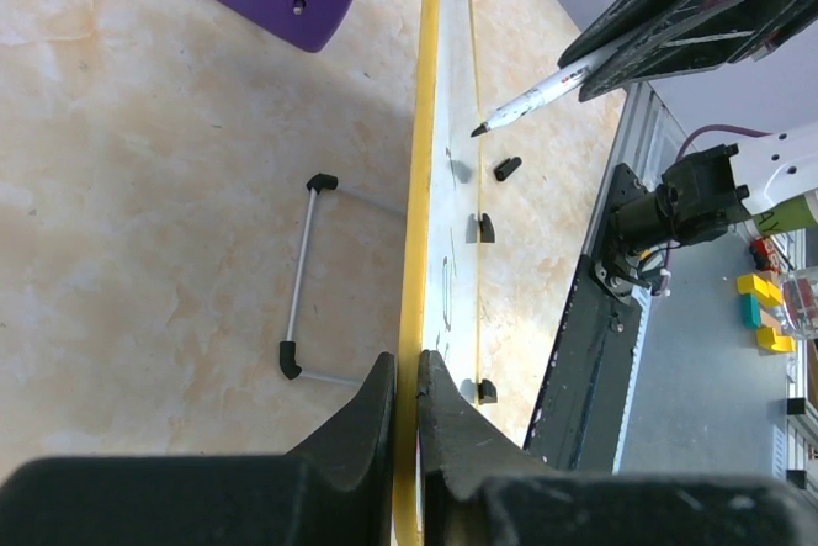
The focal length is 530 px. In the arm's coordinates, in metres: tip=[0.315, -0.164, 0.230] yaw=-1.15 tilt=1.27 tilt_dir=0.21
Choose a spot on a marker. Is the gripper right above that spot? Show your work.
Marker: pixel (564, 80)
Where the gripper would land: (208, 424)
Offset right in the picture ≈ 0.079 m
Offset up in the picture ≈ 0.135 m
Picture right, in the arm's axes = (cos(yaw), sin(yaw)) = (cos(-1.15), sin(-1.15)) = (0.408, -0.913)
Picture up, in the arm's axes = (-sin(yaw), cos(yaw)) = (0.913, 0.408)
Move = offset right × picture right + offset up × picture up = 0.079 × (0.408, -0.913) + 0.135 × (0.913, 0.408) = (0.155, -0.017) m
Goal = tip + move = (0.315, -0.164) + (0.155, -0.017) = (0.470, -0.181) m
Length of the move = √(0.155² + (-0.017)²) = 0.156 m
Lined up (within 0.02 m)? 0.156 ≥ 0.02, so no
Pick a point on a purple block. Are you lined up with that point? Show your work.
Purple block: pixel (303, 30)
Where the gripper would land: (208, 424)
Offset right in the picture ≈ 0.027 m
Offset up in the picture ≈ 0.296 m
Picture right, in the arm's axes = (cos(yaw), sin(yaw)) = (cos(-1.15), sin(-1.15)) = (0.408, -0.913)
Picture up, in the arm's axes = (-sin(yaw), cos(yaw)) = (0.913, 0.408)
Move = offset right × picture right + offset up × picture up = 0.027 × (0.408, -0.913) + 0.296 × (0.913, 0.408) = (0.281, 0.096) m
Goal = tip + move = (0.315, -0.164) + (0.281, 0.096) = (0.596, -0.068) m
Length of the move = √(0.281² + 0.096²) = 0.297 m
Lined up (within 0.02 m)? 0.297 ≥ 0.02, so no
